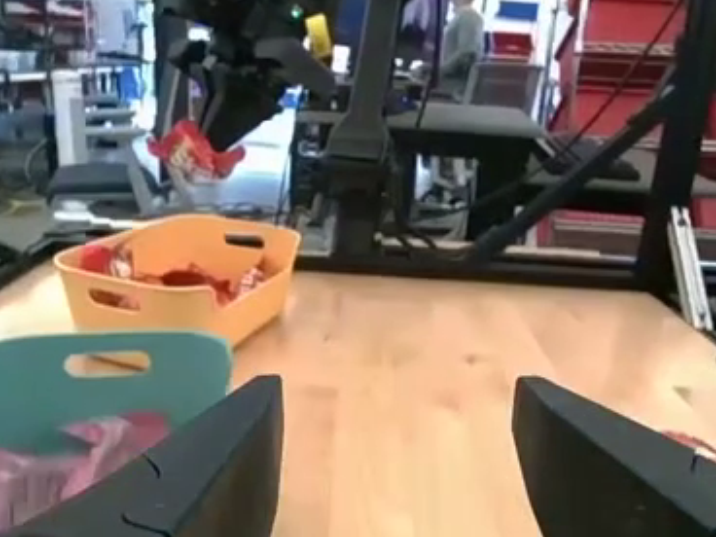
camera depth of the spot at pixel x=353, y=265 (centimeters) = 77.8
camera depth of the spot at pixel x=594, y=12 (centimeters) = 263.7
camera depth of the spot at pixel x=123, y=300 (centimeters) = 47.9
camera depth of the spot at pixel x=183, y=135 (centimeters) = 49.0
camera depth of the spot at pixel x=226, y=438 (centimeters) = 7.6
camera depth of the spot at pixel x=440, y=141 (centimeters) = 117.7
